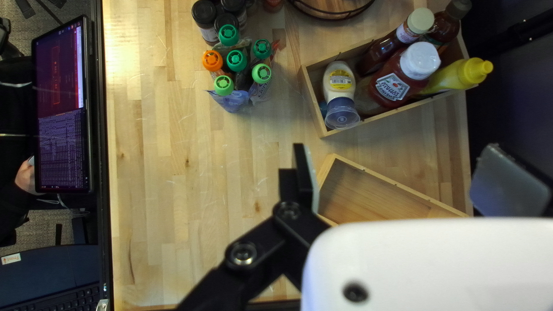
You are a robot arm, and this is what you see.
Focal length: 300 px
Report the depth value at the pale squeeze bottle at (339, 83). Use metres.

roughly 0.571 meters

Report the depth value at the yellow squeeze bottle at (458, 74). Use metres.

roughly 0.476 meters

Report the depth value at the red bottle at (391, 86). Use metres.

roughly 0.520 meters

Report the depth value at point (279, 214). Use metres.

roughly 0.103 meters

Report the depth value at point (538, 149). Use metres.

roughly 0.672 meters

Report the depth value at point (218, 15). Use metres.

roughly 0.540 meters

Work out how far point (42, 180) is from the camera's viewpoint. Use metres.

roughly 0.686 meters

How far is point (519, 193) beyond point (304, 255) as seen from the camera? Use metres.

roughly 0.029 meters

